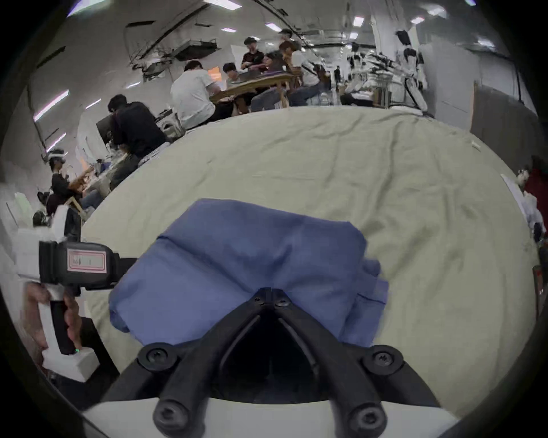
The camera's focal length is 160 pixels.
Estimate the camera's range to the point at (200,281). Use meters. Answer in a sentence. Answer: The point at (200,281) sits 0.120 meters from the camera.
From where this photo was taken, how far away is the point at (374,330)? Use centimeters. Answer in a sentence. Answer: The point at (374,330) appears at a camera distance of 8.3 centimeters.
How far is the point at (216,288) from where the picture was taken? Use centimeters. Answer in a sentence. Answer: The point at (216,288) lies at roughly 11.6 centimeters from the camera.
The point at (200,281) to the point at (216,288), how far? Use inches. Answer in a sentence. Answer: The point at (200,281) and the point at (216,288) sit about 0.6 inches from each other.
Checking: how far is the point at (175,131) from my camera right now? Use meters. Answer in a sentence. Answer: From the viewpoint of this photo, the point at (175,131) is 1.621 meters away.
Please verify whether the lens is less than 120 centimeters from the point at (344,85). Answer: nope
